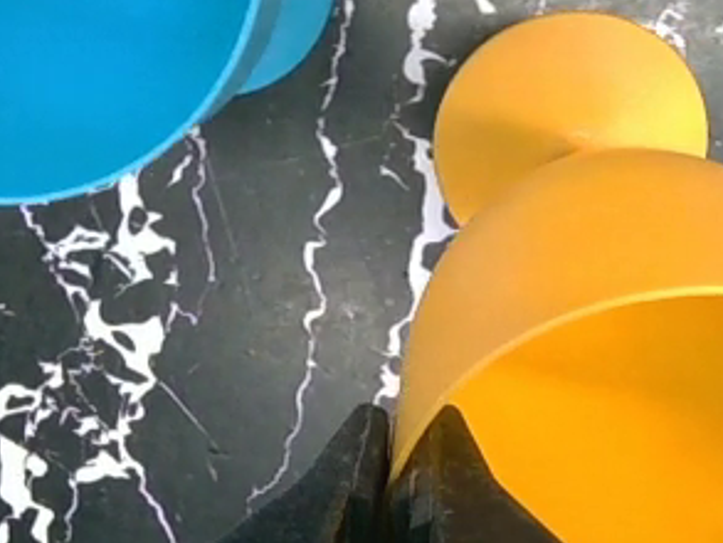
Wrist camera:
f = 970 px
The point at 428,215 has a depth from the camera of 323 millimetres.
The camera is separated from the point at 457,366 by 116 millimetres.
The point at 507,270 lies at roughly 128 millimetres from the camera.
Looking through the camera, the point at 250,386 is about 342 millimetres away.
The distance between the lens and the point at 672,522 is 165 millimetres.
